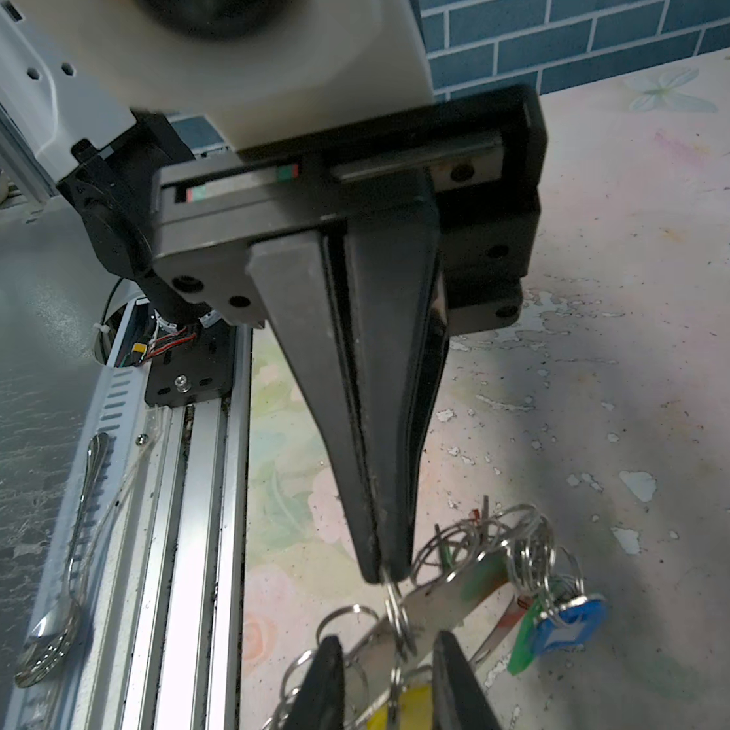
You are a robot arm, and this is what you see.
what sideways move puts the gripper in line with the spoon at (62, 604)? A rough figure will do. Left: 20 centimetres.
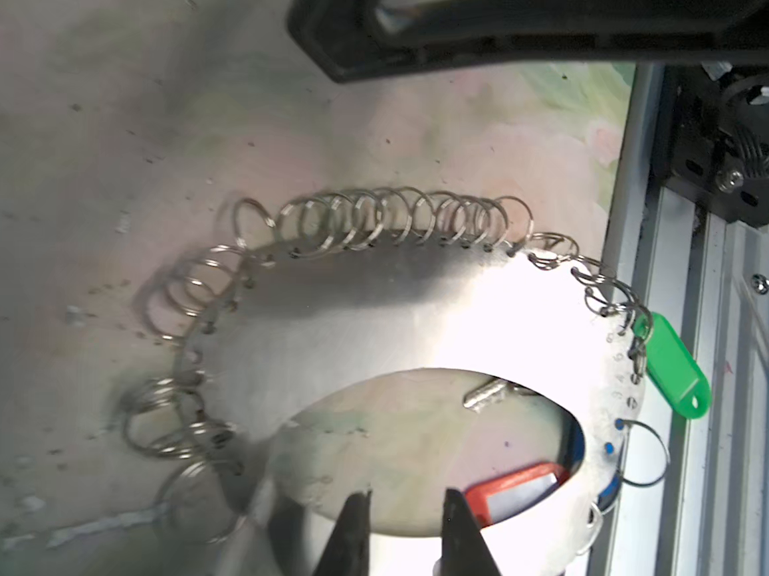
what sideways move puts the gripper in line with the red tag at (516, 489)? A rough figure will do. Right: 4 centimetres.
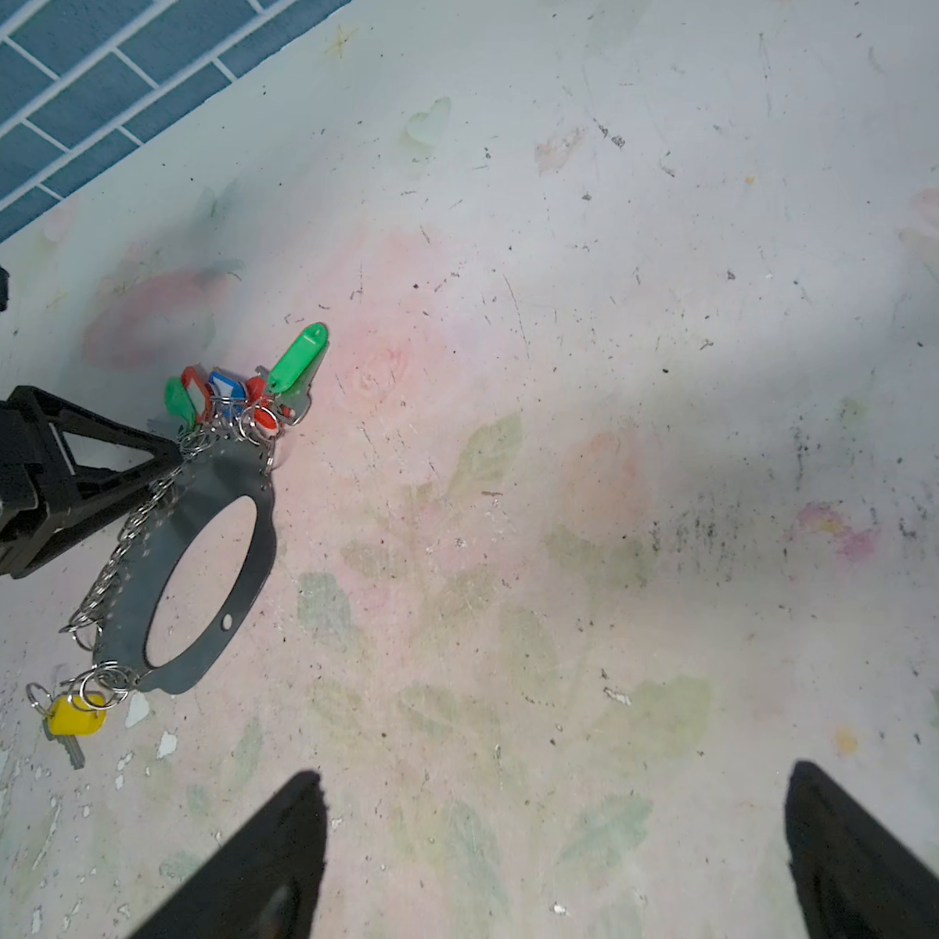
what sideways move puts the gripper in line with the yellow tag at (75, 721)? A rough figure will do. Left: 29 centimetres.
